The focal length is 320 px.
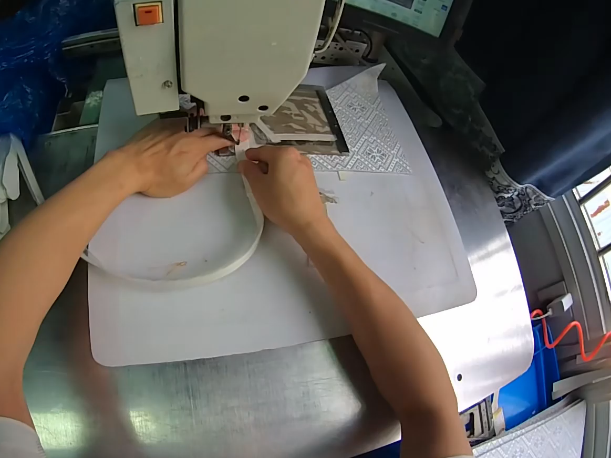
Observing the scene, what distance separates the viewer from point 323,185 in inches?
16.83

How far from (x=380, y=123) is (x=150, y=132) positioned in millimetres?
364

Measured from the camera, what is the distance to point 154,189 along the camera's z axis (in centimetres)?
33.4

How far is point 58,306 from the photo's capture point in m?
0.283

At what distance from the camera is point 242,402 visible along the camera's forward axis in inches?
11.53

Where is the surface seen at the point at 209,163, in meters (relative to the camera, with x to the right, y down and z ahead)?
(-0.118, -0.084, 0.390)

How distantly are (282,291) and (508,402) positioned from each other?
0.534m

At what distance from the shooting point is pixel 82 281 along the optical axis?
0.285m

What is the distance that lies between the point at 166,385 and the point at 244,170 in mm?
256

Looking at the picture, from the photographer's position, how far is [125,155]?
301 millimetres

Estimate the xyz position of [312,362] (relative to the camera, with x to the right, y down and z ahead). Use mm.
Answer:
(12, 144, 333)

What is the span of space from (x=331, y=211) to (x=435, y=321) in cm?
22.3

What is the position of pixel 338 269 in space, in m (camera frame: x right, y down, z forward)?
(0.033, 0.039, 0.316)

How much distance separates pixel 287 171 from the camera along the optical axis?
328 millimetres

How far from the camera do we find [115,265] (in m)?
0.301

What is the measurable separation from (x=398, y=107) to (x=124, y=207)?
0.487 metres

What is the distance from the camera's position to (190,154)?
0.347 m

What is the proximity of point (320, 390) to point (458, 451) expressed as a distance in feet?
0.553

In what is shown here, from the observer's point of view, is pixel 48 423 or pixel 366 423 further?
pixel 366 423
